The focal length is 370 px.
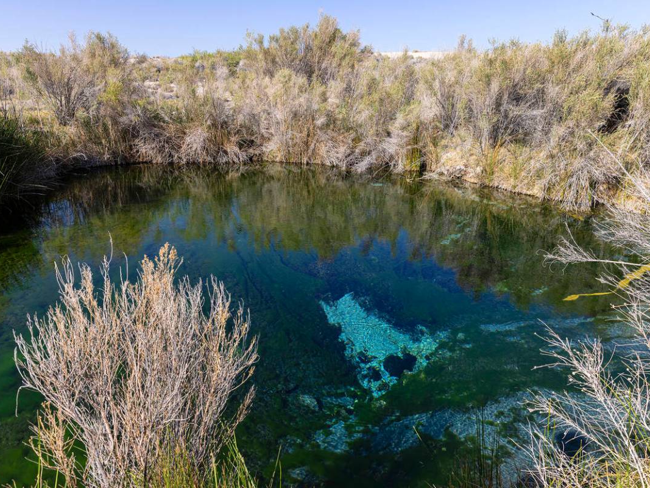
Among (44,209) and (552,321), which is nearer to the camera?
(552,321)

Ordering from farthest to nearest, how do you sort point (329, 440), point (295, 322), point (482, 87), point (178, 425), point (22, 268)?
point (482, 87) > point (22, 268) > point (295, 322) > point (329, 440) > point (178, 425)

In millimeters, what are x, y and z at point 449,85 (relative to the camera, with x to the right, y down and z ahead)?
(3903, -4985, 11642)

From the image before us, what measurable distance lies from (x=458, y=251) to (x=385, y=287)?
6.91 feet

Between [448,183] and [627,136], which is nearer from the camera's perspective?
[627,136]

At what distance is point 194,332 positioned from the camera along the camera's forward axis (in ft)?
8.78

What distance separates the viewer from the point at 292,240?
7.26 m

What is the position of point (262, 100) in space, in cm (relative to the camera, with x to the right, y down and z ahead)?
(-230, -527, 1364)

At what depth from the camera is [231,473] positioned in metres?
2.07

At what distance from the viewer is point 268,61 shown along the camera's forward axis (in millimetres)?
18336

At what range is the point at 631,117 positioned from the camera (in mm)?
8039

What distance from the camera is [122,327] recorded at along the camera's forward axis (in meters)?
2.63

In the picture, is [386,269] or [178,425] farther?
[386,269]

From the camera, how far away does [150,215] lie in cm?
843

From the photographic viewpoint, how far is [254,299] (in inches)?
203

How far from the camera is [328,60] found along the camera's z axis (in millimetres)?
18325

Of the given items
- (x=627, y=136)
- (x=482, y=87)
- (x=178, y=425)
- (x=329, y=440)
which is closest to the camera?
(x=178, y=425)

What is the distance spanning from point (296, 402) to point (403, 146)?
34.0ft

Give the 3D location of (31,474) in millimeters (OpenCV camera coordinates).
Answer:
(-2167, 1700, 2754)

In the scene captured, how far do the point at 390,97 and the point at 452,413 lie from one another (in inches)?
436

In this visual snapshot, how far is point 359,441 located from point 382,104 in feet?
37.3

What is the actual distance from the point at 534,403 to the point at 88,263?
6.29 meters

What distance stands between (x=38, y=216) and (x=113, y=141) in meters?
5.69
